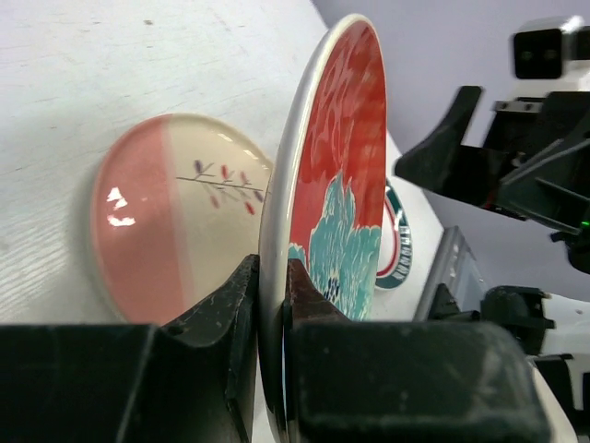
From where this photo was taken, how far away is point (225, 49)?
=> around 42 cm
farther from camera: point (48, 334) or point (222, 134)?
=> point (222, 134)
distance from camera to point (338, 275)?
=> around 24 cm
Check whether the distance from the camera to point (578, 324) exceeds 72 cm.
=> nope
From where the camera sits, does point (391, 83) lie nearer than point (29, 168)?
=> nope
